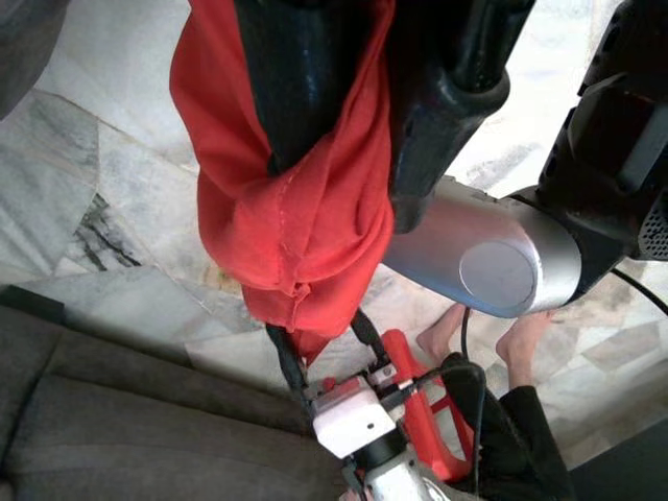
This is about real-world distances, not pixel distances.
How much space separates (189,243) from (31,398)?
43.6cm

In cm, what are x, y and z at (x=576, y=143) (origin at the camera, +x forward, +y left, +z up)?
(25.3, -14.8, 6.6)

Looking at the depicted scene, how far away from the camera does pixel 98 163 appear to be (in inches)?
33.28

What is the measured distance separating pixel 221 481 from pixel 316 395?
80.5 centimetres

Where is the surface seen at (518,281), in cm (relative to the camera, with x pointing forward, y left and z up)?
(27.7, -12.2, -2.2)

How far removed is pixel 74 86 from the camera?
76.5 centimetres

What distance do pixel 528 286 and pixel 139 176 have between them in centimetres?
83.4

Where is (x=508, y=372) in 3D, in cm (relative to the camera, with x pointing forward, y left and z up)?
(114.7, -47.9, -34.3)

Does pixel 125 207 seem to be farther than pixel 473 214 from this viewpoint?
Yes

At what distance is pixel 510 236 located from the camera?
0.274m

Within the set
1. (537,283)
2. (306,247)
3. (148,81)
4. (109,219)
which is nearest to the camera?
(306,247)

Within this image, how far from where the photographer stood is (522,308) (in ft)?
0.921

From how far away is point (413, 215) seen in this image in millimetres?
80

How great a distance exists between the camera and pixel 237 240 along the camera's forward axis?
7.6cm

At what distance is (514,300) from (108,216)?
896 mm

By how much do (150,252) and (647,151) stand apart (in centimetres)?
97.6

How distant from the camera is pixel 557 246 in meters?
0.272

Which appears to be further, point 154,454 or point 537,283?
point 154,454

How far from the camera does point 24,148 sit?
0.806 meters

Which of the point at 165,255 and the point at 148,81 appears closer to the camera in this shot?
the point at 148,81

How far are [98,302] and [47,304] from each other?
0.107 metres

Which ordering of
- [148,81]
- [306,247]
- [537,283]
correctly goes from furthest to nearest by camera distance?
[148,81], [537,283], [306,247]

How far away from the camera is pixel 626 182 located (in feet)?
0.757
